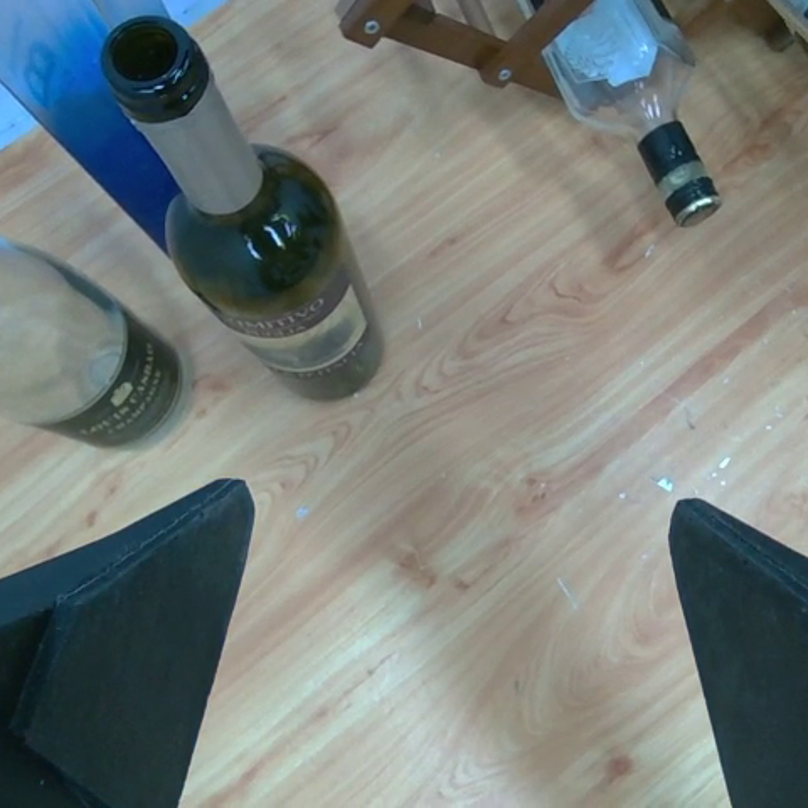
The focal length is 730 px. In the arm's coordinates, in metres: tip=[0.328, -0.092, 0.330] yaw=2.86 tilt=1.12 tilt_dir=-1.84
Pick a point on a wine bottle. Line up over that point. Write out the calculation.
Wine bottle: at (261, 253)
Spot straight below the gripper: (479, 566)
Error right in the image ≈ -0.084 m
Error up in the image ≈ 0.111 m
Image right, in the arm's axes = (cos(yaw), sin(yaw)) = (cos(2.86), sin(2.86)) = (-0.961, 0.278)
Image up, in the arm's axes = (-sin(yaw), cos(yaw)) = (-0.278, -0.961)
Move = error right · image right + error up · image up = -0.084 · (-0.961, 0.278) + 0.111 · (-0.278, -0.961) = (0.050, -0.130) m
Goal = tip + move = (0.328, -0.092) + (0.050, -0.130) = (0.378, -0.222) m
Length of the move = √(0.050² + (-0.130)²) = 0.139 m
Lined up before moving (within 0.02 m)? 0.139 ≥ 0.02, so no
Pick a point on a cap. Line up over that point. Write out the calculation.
Cap: at (669, 150)
Spot straight below the gripper: (479, 566)
Error right in the image ≈ 0.108 m
Error up in the image ≈ 0.233 m
Image right, in the arm's axes = (cos(yaw), sin(yaw)) = (cos(2.86), sin(2.86)) = (-0.961, 0.278)
Image up, in the arm's axes = (-sin(yaw), cos(yaw)) = (-0.278, -0.961)
Move = error right · image right + error up · image up = 0.108 · (-0.961, 0.278) + 0.233 · (-0.278, -0.961) = (-0.169, -0.194) m
Goal = tip + move = (0.328, -0.092) + (-0.169, -0.194) = (0.159, -0.286) m
Length of the move = √((-0.169)² + (-0.194)²) = 0.257 m
Lined up before moving (within 0.02 m)? 0.257 ≥ 0.02, so no
